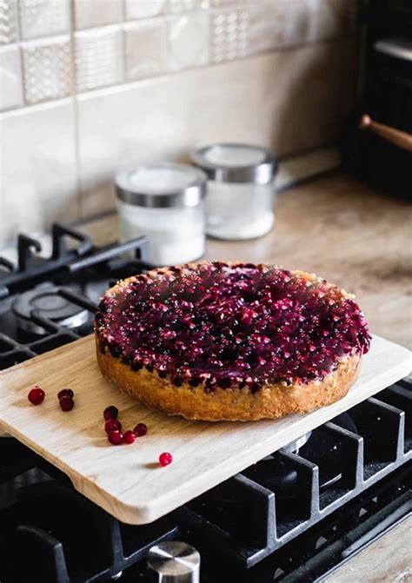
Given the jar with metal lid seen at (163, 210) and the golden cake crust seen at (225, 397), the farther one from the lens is the jar with metal lid.
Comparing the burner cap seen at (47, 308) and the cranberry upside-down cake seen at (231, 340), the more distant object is the burner cap.
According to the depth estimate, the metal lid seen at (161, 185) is 1.83 meters from the camera.
